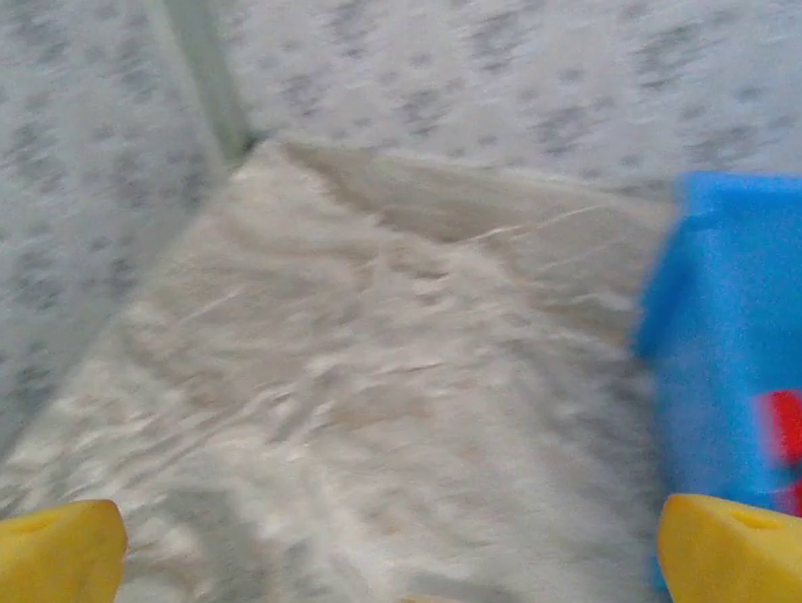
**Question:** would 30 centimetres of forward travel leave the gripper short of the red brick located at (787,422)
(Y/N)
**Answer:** N.

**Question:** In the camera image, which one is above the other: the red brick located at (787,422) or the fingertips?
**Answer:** The red brick located at (787,422).

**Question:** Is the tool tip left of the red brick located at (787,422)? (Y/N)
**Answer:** Y.

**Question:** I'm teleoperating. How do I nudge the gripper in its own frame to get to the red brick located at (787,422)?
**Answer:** Right by 21.8 centimetres, down by 9.9 centimetres, forward by 17.1 centimetres.

